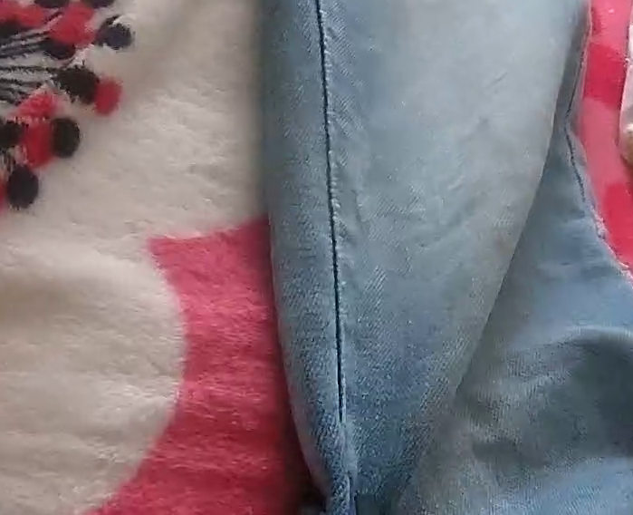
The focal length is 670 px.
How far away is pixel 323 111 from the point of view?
165 mm

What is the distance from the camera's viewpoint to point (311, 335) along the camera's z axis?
13.9cm

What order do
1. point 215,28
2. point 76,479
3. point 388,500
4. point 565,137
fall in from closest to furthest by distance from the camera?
point 76,479, point 388,500, point 215,28, point 565,137

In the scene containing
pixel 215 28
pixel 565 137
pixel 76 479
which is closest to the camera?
pixel 76 479

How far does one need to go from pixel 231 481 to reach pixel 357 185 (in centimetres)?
7.4

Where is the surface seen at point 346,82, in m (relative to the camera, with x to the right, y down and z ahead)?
(0.007, -0.045, 0.173)

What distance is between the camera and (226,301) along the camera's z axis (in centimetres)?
13.9

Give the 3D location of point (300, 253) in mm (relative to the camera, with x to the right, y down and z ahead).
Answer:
(-3, -1, 147)

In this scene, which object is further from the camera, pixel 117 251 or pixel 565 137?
pixel 565 137

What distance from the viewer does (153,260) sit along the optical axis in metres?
0.135

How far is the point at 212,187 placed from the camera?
14.9 centimetres

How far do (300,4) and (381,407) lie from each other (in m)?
0.108

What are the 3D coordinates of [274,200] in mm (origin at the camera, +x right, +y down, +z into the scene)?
(-9, -13, 153)

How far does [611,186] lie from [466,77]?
0.287 ft

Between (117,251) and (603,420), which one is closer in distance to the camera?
(117,251)

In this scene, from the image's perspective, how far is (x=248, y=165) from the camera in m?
0.156

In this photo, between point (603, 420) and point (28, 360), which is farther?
point (603, 420)

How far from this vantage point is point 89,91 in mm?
141

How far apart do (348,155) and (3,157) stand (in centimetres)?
7.9

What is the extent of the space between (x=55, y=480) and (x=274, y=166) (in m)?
0.084

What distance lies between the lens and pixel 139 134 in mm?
144

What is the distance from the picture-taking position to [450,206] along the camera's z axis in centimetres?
17.4

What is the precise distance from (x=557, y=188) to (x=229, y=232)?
0.384ft
